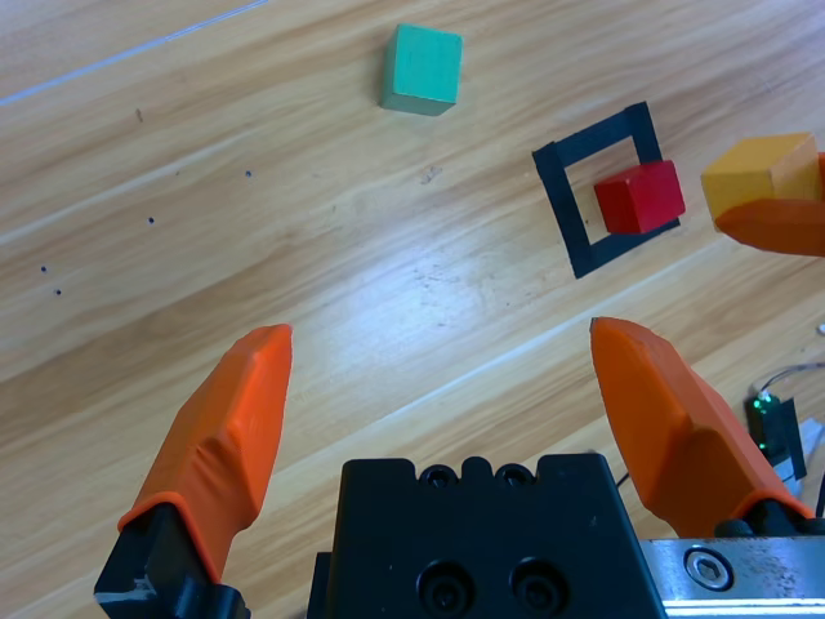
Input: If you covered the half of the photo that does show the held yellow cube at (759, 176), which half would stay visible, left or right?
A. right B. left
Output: B
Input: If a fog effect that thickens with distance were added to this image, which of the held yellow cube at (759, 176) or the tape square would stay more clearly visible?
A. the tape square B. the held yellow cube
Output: B
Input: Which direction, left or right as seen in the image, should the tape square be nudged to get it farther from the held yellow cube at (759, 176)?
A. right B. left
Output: B
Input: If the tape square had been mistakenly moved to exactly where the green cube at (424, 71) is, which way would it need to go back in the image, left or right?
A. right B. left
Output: A
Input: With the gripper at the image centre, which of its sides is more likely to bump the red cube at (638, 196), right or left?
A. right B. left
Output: A
